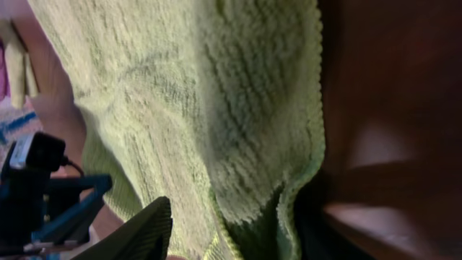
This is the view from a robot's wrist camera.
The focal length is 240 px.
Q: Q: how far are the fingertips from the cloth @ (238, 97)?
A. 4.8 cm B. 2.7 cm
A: A
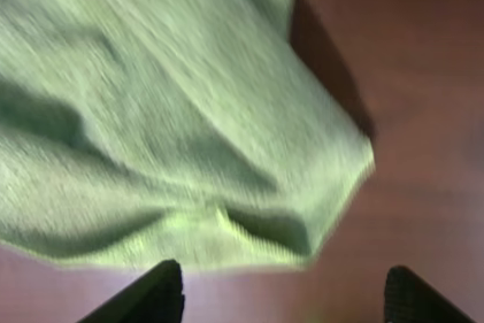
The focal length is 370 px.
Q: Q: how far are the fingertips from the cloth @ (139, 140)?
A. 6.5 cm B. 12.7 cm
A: B
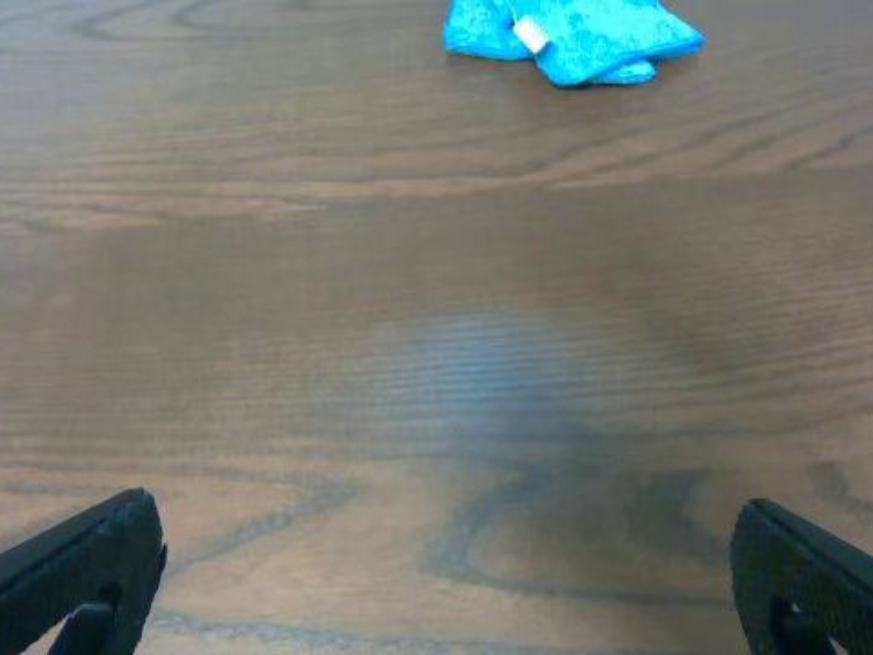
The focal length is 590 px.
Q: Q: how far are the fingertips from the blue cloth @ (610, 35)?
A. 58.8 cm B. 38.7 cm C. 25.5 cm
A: B
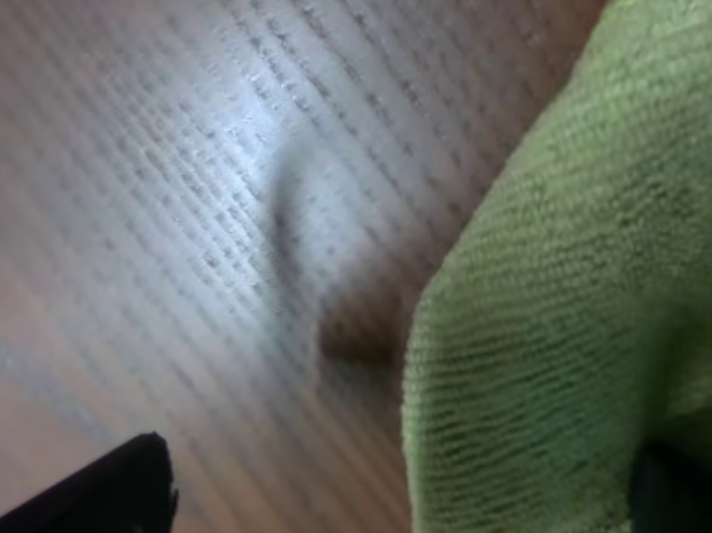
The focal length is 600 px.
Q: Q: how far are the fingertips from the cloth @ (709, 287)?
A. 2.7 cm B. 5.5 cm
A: B
